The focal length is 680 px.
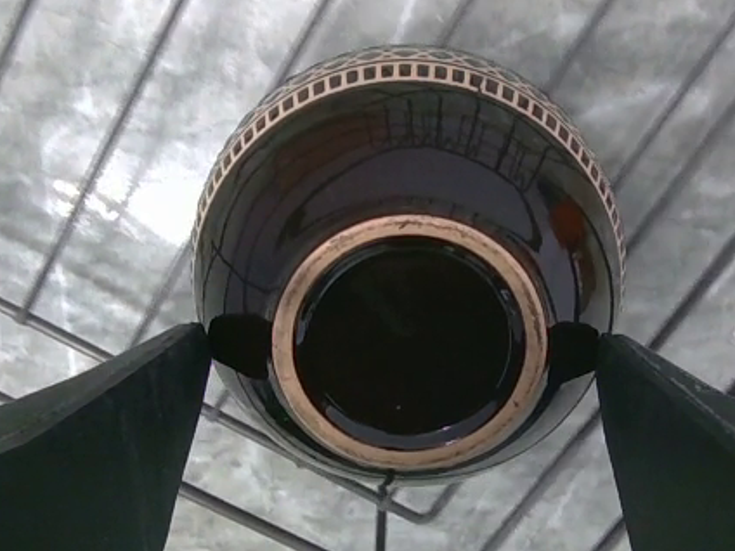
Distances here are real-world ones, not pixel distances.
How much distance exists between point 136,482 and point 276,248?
0.047 meters

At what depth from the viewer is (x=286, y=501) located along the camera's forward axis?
0.247 meters

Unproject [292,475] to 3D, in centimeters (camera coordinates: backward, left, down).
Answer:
(-24.3, 2.6, 7.0)

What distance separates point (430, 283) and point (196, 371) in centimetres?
5.4

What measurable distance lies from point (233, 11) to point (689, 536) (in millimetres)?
170

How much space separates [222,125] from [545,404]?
0.124 meters

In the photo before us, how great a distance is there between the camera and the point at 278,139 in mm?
133

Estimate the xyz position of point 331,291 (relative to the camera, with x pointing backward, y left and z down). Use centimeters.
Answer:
(-12.6, 0.6, 0.3)

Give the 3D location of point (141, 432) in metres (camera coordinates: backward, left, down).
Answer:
(-0.119, 0.038, 0.027)

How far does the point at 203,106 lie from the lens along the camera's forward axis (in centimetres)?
20.1

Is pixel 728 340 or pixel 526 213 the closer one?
pixel 526 213

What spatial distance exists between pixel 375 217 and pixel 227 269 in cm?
3.4

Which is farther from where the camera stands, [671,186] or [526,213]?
[671,186]

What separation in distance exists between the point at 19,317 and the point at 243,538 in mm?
109

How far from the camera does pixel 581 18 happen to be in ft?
0.614

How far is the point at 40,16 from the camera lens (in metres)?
0.195

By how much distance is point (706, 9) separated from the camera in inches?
7.27

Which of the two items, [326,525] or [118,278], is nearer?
[118,278]

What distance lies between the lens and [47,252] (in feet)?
0.717

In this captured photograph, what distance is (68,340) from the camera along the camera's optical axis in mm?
229

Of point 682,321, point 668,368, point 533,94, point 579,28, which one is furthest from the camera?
point 682,321

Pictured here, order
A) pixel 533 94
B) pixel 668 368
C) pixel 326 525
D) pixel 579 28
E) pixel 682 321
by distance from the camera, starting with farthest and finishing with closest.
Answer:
pixel 326 525 → pixel 682 321 → pixel 579 28 → pixel 533 94 → pixel 668 368

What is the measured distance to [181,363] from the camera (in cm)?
13.6
